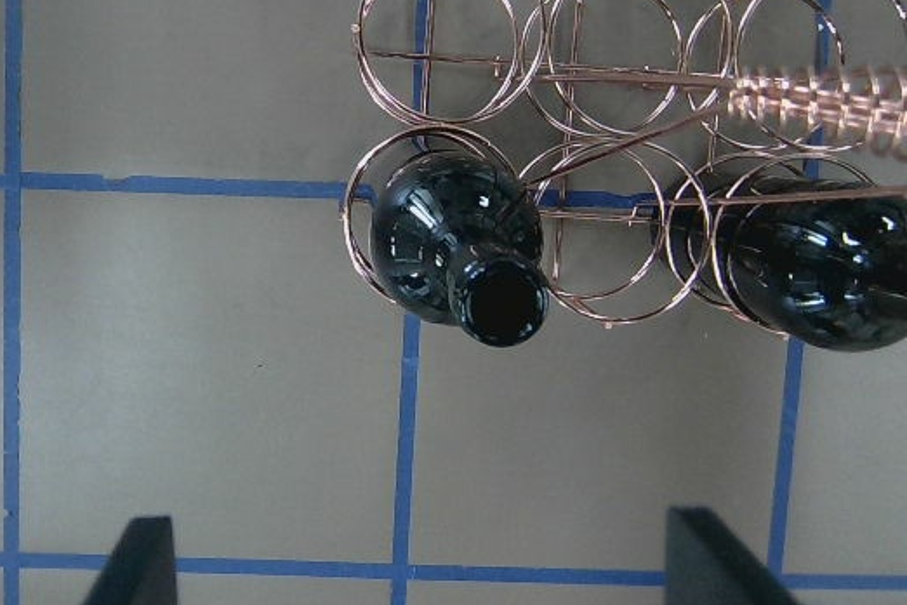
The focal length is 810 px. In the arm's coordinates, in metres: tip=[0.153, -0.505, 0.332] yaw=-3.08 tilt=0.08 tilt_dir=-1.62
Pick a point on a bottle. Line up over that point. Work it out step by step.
Bottle: at (445, 206)
Going straight down, the gripper lands at: (372, 309)
Offset right in the image ≈ 0.026 m
Offset up in the image ≈ 0.063 m
Image right, in the arm's axes = (cos(yaw), sin(yaw)) = (cos(-3.08), sin(-3.08)) = (-0.998, -0.062)
Image up, in the arm's axes = (-sin(yaw), cos(yaw)) = (0.062, -0.998)
Move = offset right × image right + offset up × image up = 0.026 × (-0.998, -0.062) + 0.063 × (0.062, -0.998) = (-0.022, -0.064) m
Goal = tip + move = (0.153, -0.505) + (-0.022, -0.064) = (0.131, -0.569) m
Distance to move = √((-0.022)² + (-0.064)²) = 0.068 m
Lined up already (within 0.02 m)? 0.068 ≥ 0.02, so no
